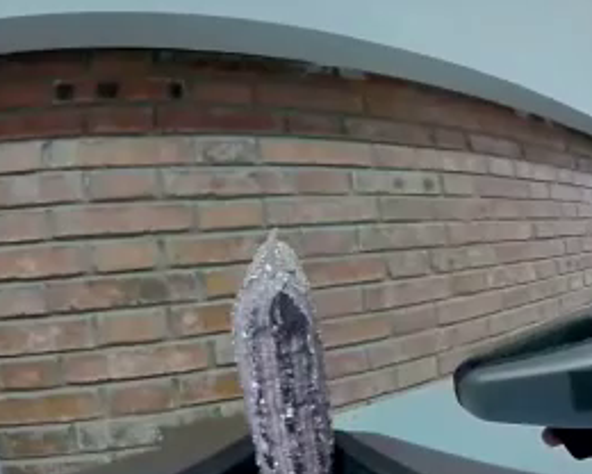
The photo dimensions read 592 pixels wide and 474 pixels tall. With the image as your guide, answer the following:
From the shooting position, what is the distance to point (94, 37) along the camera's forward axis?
476mm

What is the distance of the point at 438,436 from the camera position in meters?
0.476

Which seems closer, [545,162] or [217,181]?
[217,181]

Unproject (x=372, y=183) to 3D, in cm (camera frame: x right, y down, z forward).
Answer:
(16.0, -11.4, 71.6)

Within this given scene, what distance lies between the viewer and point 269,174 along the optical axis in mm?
635

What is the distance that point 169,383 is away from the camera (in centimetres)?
51.5

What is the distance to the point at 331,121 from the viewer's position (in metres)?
0.702

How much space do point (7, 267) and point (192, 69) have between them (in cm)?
47.3

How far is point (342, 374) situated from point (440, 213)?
435 millimetres

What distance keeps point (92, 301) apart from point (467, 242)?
2.665 ft

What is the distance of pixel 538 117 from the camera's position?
1.020 metres

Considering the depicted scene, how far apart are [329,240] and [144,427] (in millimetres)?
467

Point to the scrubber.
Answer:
(283, 438)

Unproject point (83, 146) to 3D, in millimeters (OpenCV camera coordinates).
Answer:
(-356, -156, 520)

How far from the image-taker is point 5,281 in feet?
1.463

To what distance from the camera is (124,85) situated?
558mm

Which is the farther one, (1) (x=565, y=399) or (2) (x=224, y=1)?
(2) (x=224, y=1)

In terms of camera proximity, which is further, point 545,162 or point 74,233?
point 545,162
